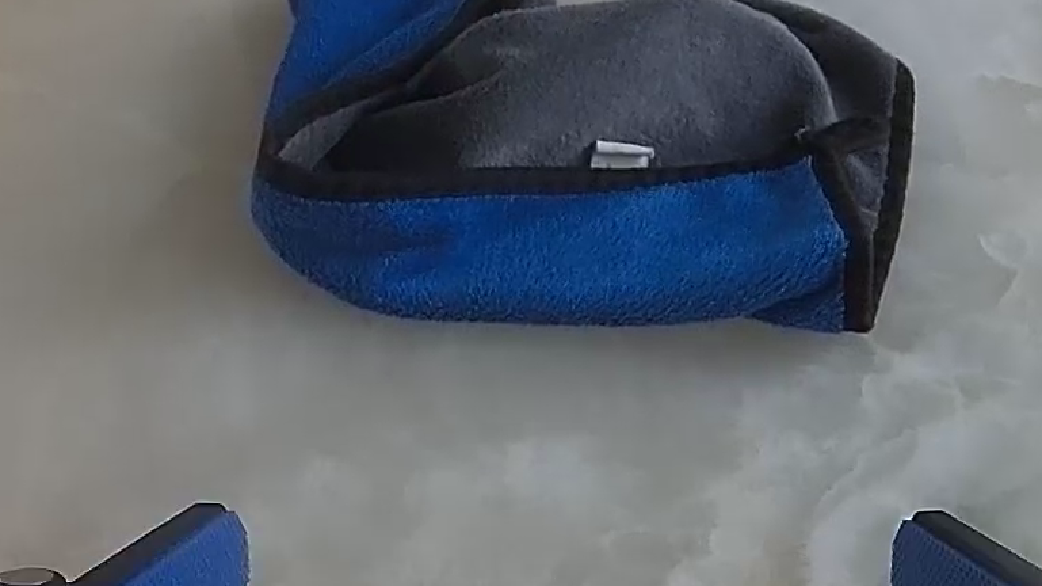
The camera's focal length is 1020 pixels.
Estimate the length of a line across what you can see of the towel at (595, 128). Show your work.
Real span ≈ 22.7 cm
Edge pixels: (275, 78), (906, 178)
Apparent span = √((906 − 275)² + (178 − 78)²) = 639 px
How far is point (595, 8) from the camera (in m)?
0.372
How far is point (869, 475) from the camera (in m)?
0.275
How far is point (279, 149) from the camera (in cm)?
31.7
